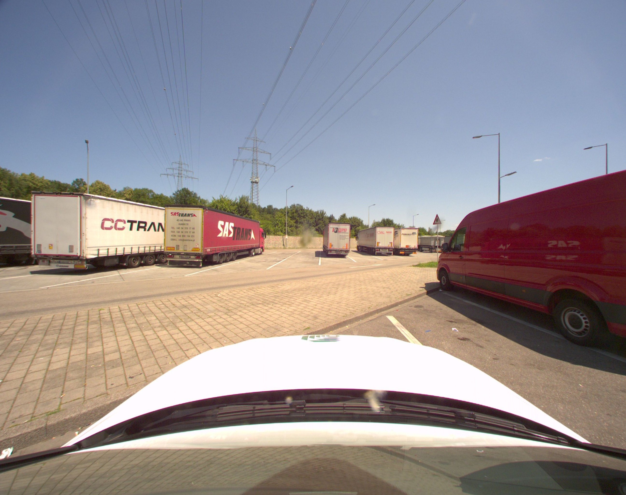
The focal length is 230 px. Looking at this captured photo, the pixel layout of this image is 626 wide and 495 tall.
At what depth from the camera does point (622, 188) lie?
122 inches

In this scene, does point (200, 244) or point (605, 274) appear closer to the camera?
point (605, 274)

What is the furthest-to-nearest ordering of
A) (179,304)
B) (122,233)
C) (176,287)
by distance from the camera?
(122,233)
(176,287)
(179,304)

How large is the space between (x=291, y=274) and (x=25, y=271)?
567 inches

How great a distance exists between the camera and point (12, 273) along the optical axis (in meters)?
12.0

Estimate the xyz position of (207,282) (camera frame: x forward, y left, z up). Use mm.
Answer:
(9894, 4636, -1519)

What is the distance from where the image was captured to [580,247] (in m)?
3.57

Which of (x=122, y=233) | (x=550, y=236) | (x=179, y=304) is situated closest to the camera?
(x=550, y=236)

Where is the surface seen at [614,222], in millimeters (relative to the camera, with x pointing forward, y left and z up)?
(3167, -4012, 316)

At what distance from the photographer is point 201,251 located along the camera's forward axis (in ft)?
49.6

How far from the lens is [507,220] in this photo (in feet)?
17.0

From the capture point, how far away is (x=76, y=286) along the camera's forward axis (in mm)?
9325

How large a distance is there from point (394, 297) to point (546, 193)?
3825 mm

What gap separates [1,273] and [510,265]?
21.1 m

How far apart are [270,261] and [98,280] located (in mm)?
11593

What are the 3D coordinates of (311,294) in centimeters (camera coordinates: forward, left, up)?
(698, 18, -142)

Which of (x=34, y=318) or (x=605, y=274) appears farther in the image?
(x=34, y=318)

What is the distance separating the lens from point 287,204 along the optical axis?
4810 centimetres

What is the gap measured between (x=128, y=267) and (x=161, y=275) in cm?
411

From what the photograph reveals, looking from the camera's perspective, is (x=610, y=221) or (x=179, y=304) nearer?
(x=610, y=221)

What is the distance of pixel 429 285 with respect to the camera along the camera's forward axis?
8481mm

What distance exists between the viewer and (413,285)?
8353 mm

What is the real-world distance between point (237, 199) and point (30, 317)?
4297 centimetres
